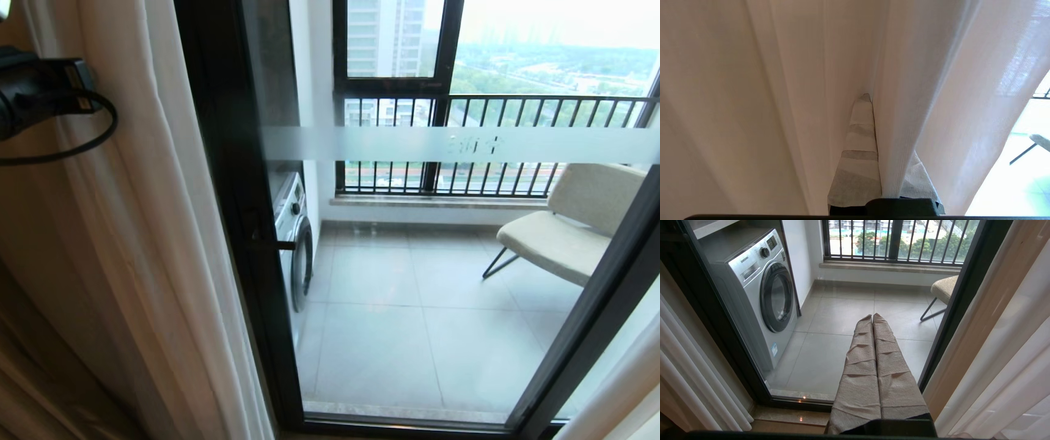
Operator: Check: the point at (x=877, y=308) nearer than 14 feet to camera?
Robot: yep
